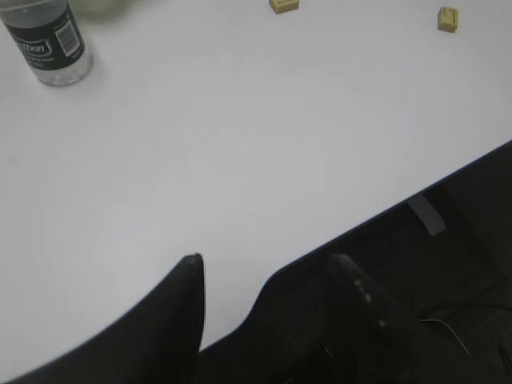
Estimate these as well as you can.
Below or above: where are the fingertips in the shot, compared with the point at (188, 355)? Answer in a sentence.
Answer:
In the shot, the fingertips are above the point at (188, 355).
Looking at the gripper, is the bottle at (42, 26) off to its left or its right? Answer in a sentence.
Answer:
The lateral correction needed for the bottle at (42, 26) is to the left.
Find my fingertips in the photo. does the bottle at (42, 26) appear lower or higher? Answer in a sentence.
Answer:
In the photo, the bottle at (42, 26) appears higher than the fingertips.
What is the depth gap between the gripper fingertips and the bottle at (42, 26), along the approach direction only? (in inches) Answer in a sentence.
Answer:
The gripper's remaining advance to be level with the bottle at (42, 26) is 10.3 inches.
